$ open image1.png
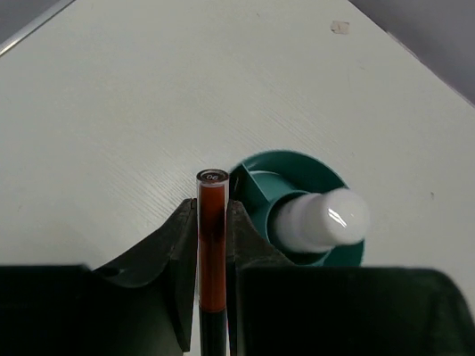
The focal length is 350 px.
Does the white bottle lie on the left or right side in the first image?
Right
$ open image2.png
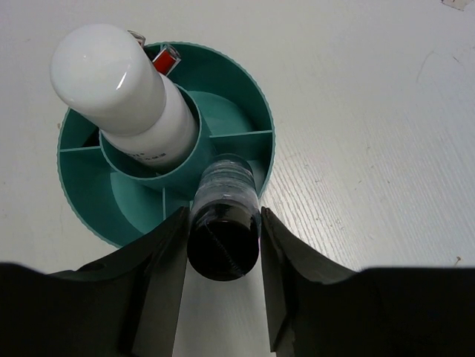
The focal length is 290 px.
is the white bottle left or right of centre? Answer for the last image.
Left
